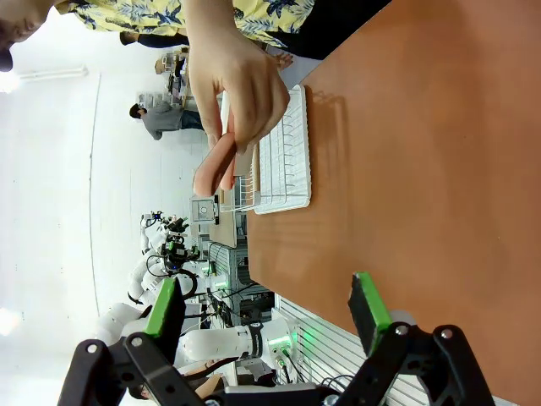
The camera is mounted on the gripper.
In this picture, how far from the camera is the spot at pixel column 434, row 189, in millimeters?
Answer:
378 mm from the camera.
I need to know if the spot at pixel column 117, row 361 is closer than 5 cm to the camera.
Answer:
No
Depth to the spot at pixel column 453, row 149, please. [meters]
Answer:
Approximately 0.342 m.
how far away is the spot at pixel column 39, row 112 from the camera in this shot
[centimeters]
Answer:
I'd estimate 420.8 cm.
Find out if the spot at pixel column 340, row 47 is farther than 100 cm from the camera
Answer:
No
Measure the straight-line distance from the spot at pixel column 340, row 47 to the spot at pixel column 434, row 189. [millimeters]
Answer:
Straight line: 383 mm.
